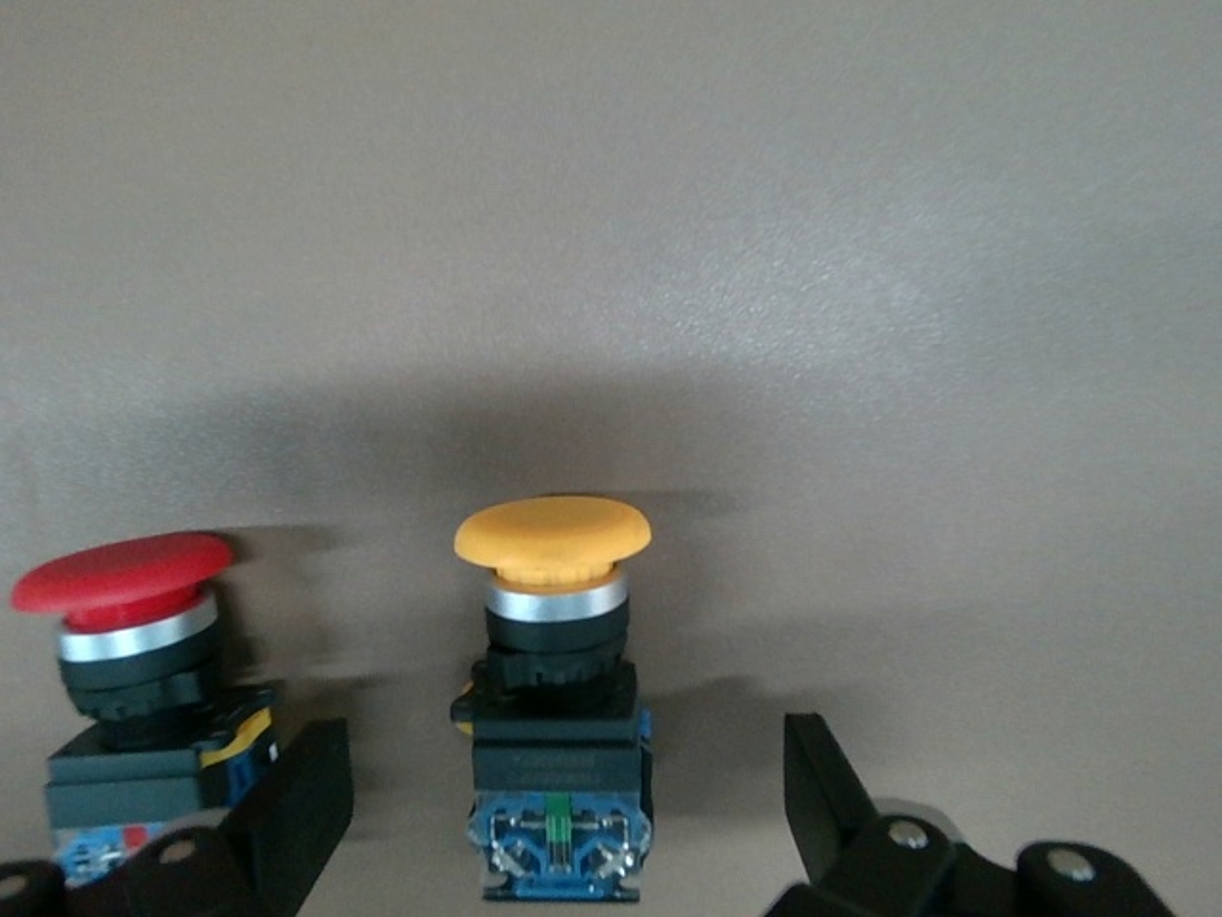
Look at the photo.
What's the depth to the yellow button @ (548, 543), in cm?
14.4
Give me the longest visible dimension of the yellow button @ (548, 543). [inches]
1.5
